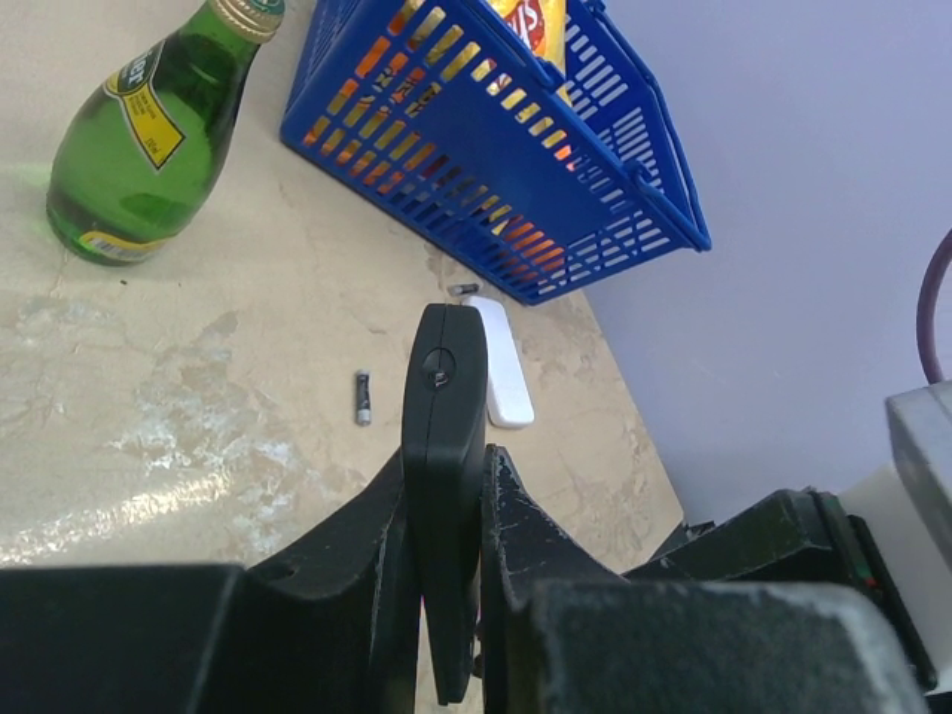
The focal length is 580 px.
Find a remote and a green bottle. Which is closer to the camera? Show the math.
Remote: pixel (507, 394), depth ~ 54.6 cm
Green bottle: pixel (143, 149), depth ~ 26.5 cm
Comparison: 26.5 < 54.6
Closer to the camera: green bottle
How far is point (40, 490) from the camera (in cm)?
26.8
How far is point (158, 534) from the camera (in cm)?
29.7
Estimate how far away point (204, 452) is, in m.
0.332
